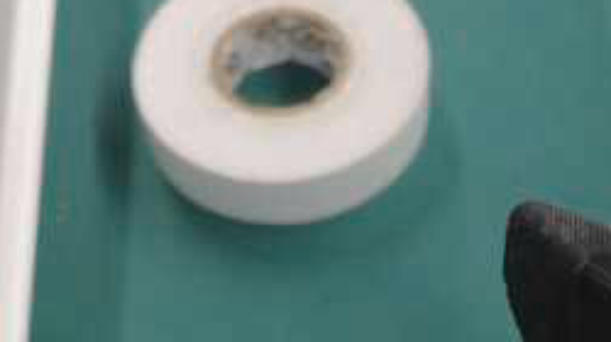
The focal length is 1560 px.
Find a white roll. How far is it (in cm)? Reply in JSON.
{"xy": [367, 101], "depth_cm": 38.6}
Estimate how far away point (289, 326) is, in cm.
37.3
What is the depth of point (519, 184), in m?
0.391
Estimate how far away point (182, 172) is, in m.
0.387
